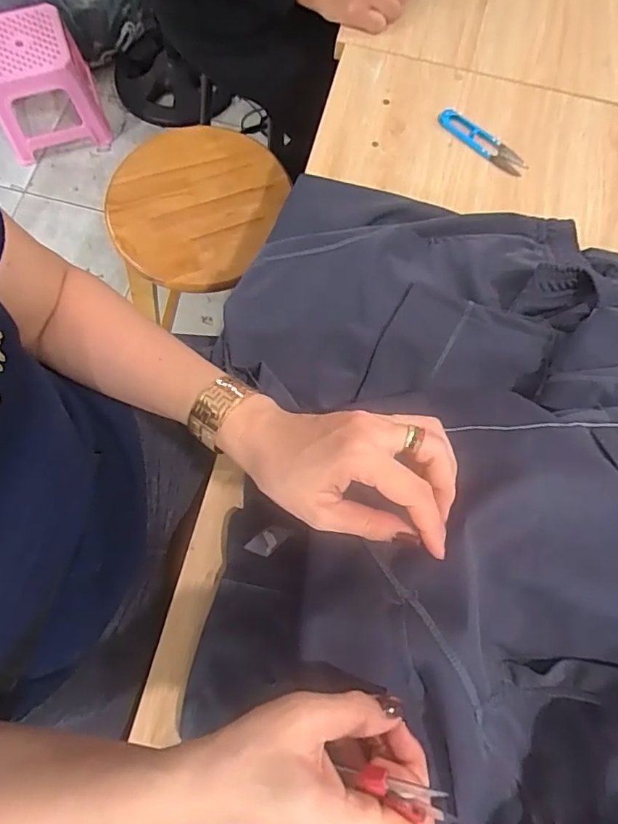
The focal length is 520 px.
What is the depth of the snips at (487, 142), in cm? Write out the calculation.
Opposite edges: (440, 113), (522, 172)
Actual size ≈ 12.4 cm
Apparent size = √((522 - 440)² + (172 - 113)²) = 101 px
Distance from the camera = focal length × actual size / apparent size = 520 × 12.4 / 101 = 63.8 cm
